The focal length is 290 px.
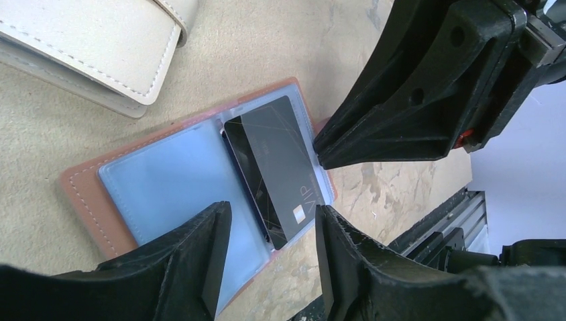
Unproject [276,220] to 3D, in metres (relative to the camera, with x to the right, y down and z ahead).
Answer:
(-0.004, 0.037, 0.181)

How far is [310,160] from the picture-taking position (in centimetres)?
20.3

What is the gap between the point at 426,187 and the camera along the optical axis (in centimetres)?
39.7

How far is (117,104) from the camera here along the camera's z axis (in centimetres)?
13.1

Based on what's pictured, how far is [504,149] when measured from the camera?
1.858ft

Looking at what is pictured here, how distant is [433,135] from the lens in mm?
171

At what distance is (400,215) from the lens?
33.7 cm

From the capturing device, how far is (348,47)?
0.28 metres

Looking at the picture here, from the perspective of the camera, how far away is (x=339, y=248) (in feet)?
0.30

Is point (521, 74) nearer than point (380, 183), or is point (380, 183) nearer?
point (521, 74)

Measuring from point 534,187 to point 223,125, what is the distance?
64.9cm

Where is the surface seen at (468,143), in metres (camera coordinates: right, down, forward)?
(0.111, -0.010, 0.171)

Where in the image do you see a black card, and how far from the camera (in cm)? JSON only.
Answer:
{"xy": [277, 167], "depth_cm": 18.2}

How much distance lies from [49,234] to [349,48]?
0.863 feet

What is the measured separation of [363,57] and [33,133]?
0.27 metres

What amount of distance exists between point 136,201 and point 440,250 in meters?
0.40

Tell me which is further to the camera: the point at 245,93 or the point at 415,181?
the point at 415,181

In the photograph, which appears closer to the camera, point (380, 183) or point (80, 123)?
point (80, 123)

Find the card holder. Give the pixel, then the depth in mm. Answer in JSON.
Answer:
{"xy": [166, 180], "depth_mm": 137}
